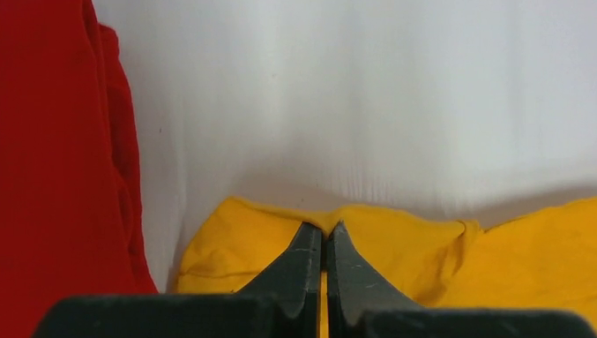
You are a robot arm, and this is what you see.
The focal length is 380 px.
Input: How far from the camera would you say the spot at pixel <532, 47> is?
Output: 298 millimeters
Input: Estimate how far from the lens the spot at pixel <456, 192> is.
Output: 283 millimeters
Input: The spot at pixel <228, 223> further away than the spot at pixel <580, 157>?
Output: nope
Input: I'd like the distance from the camera to the spot at pixel <551, 186>.
Output: 307 millimeters
Input: Taking depth into account, what's the distance between the spot at pixel <438, 292> and the spot at pixel <525, 232>?
Output: 94 millimeters
Input: Give me the range from the camera to the spot at pixel <525, 232>.
Output: 299 millimeters
Input: Range to the spot at pixel <438, 292>?
Output: 276 millimeters
